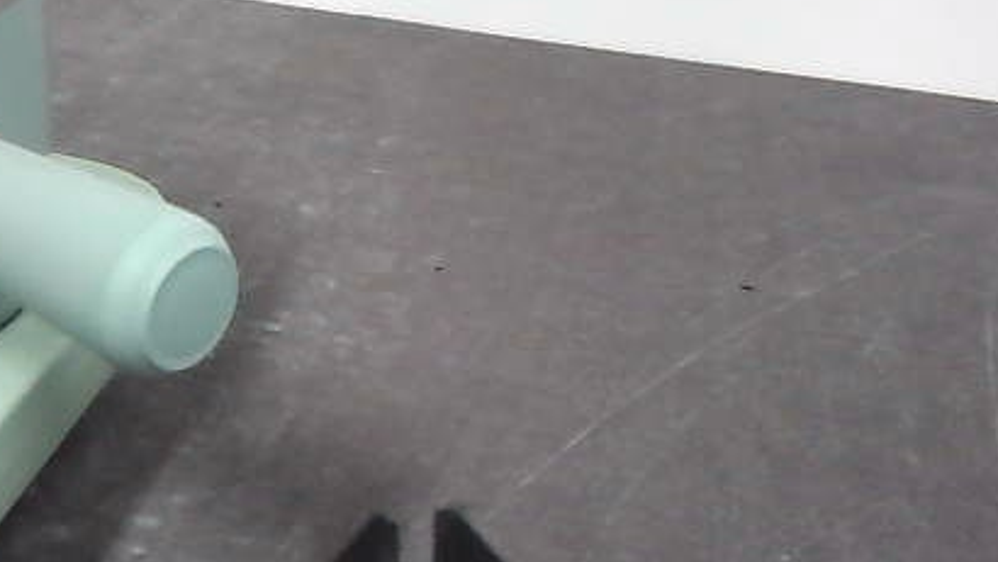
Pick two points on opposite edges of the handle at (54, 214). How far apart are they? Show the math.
Actual size: about 2.9 cm
Edges: (8, 292), (85, 163)
Apparent size = sqrt((85 - 8)^2 + (292 - 163)^2) = 150 px
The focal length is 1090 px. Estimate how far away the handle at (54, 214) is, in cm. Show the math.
Depth = focal length * actual size / apparent size = 1090 * 2.9 / 150 = 21.1 cm
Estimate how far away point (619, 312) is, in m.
0.43
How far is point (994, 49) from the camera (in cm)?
66.8
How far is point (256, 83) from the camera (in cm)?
60.7
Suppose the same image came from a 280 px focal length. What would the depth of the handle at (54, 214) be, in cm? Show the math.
Depth = focal length * actual size / apparent size = 280 * 2.9 / 150 = 5.4 cm
